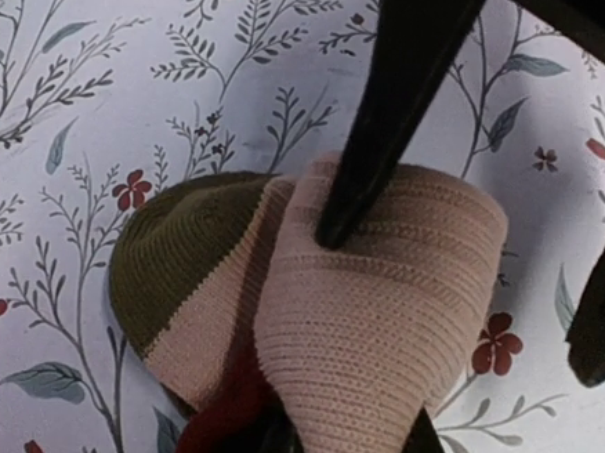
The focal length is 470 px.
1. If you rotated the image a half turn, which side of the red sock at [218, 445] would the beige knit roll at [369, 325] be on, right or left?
Left
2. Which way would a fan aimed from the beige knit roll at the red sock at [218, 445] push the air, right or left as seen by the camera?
Left
